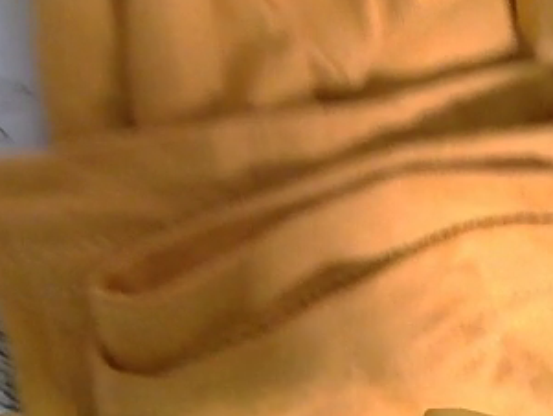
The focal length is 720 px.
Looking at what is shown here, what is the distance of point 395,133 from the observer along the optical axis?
12.4 cm

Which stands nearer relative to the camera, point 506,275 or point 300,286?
point 300,286

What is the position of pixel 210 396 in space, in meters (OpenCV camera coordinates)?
(-0.010, 0.028, 0.106)

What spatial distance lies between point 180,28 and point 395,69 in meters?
0.040

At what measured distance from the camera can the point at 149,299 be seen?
101 mm

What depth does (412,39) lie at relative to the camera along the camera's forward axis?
12.6 centimetres

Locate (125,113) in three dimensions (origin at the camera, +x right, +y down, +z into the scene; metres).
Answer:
(-0.023, -0.014, 0.108)

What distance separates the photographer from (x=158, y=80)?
107mm

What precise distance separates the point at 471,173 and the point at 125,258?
2.47 inches

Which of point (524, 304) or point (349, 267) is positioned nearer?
point (349, 267)

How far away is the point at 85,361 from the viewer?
10.3 centimetres

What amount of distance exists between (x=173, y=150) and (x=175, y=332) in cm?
2.7

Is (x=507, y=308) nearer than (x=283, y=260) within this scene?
No

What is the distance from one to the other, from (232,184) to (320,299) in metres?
0.023

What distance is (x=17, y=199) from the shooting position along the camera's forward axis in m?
0.099

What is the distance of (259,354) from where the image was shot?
0.109m

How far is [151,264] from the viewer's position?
0.339 feet

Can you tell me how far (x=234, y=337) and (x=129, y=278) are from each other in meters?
0.018

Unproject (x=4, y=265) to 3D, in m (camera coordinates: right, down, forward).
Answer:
(-0.039, 0.008, 0.100)

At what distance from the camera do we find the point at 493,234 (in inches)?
5.28

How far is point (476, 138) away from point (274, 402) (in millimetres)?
58
